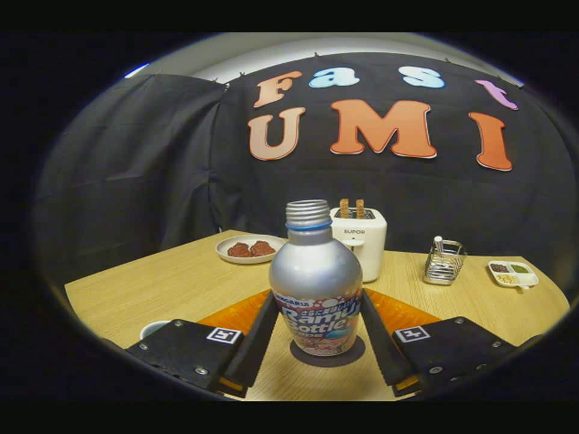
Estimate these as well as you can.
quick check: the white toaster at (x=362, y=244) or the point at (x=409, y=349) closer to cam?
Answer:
The point at (x=409, y=349)
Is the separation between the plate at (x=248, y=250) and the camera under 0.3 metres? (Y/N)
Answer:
N
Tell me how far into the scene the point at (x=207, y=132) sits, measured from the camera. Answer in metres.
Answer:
0.799 metres
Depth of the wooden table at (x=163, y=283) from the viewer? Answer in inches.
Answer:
14.7 inches
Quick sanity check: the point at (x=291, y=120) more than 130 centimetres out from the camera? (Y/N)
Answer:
N
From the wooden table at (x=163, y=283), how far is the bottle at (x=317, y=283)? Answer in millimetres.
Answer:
436 millimetres
